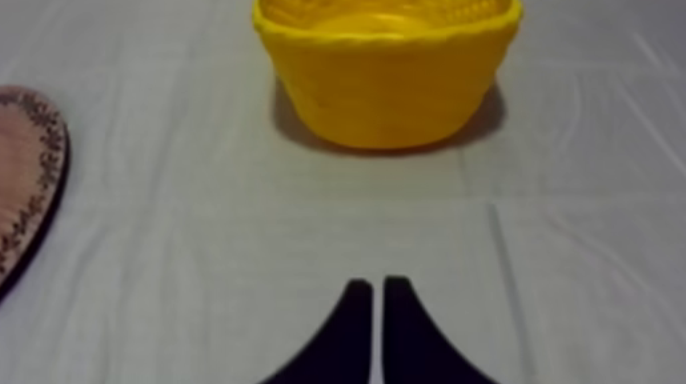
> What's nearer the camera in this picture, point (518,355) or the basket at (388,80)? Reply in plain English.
Going with point (518,355).
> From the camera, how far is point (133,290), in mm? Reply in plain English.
Maybe 294 millimeters.
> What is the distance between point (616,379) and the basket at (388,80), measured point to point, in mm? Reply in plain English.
About 221 millimeters apart.
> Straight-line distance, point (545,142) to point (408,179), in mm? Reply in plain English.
Approximately 117 millimeters.
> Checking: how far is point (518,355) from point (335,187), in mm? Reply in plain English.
approx 160 millimeters
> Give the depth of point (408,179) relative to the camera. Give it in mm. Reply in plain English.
350 millimeters.
